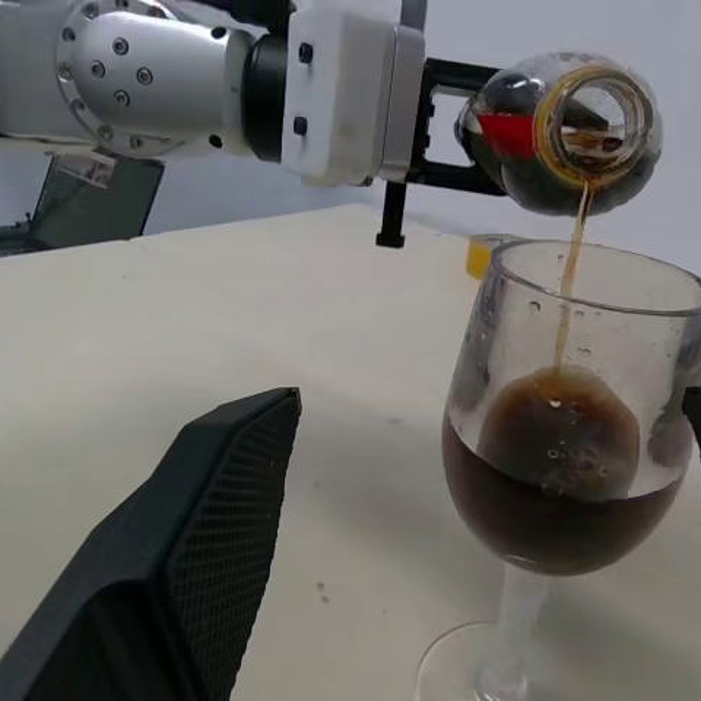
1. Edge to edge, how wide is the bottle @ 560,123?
5.1cm
